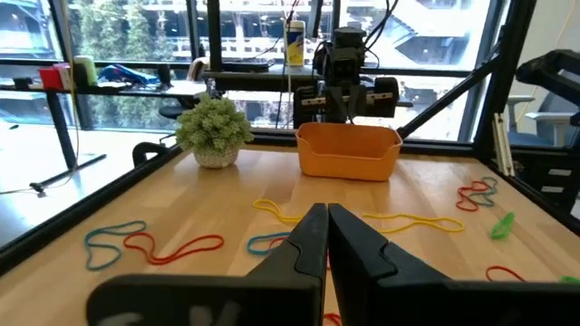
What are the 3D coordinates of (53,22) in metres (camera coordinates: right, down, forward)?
(-2.321, -1.400, 2.825)

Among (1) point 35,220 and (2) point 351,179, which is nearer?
(2) point 351,179

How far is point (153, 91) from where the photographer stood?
1925 millimetres

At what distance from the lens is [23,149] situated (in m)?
3.09

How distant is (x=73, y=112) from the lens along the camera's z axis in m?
3.50

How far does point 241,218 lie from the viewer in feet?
1.44

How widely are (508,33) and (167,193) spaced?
29.73 inches

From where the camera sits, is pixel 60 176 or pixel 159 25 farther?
pixel 159 25

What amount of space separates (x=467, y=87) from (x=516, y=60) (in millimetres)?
106

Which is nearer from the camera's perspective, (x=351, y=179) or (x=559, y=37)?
(x=351, y=179)

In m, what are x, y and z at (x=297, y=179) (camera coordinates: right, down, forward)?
(0.010, 0.027, 0.573)

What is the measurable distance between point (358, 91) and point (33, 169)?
3271mm

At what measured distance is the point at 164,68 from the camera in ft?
7.00

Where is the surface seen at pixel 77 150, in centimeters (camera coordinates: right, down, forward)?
(-211.5, -15.1, 285.7)

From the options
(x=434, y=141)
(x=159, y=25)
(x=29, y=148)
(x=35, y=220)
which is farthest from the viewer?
(x=29, y=148)

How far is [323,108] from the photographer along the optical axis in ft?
1.91

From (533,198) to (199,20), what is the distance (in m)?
2.89

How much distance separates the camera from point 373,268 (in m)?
0.06

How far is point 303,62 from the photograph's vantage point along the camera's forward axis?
114.5 centimetres

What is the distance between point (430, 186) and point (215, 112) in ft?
1.41

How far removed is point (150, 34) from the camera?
2.81m

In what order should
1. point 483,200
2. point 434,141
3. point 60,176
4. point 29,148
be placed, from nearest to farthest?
point 483,200 → point 434,141 → point 60,176 → point 29,148

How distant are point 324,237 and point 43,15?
3.96 meters
